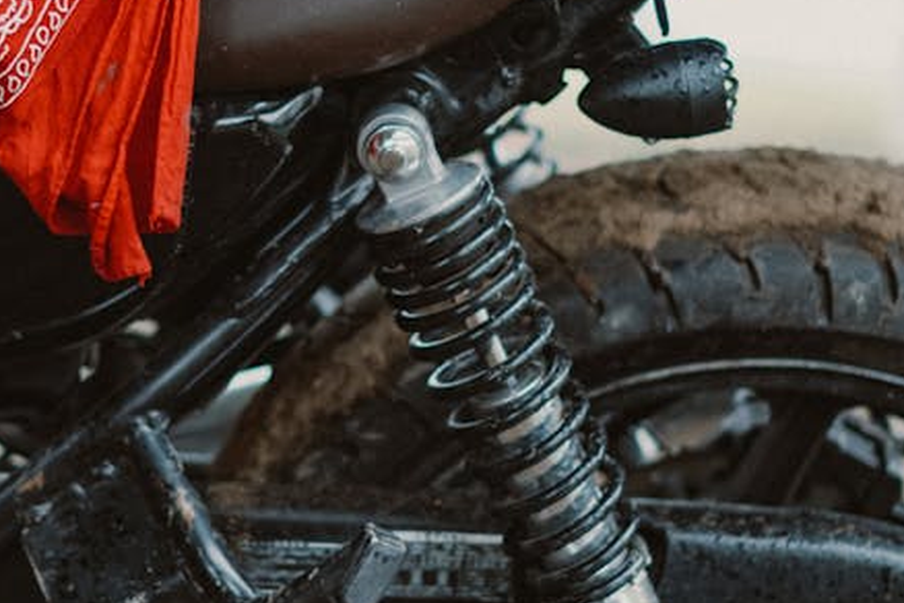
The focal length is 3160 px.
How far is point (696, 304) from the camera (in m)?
1.91
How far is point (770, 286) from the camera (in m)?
1.91
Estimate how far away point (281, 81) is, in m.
1.75
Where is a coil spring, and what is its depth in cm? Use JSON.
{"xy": [512, 395], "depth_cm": 176.8}
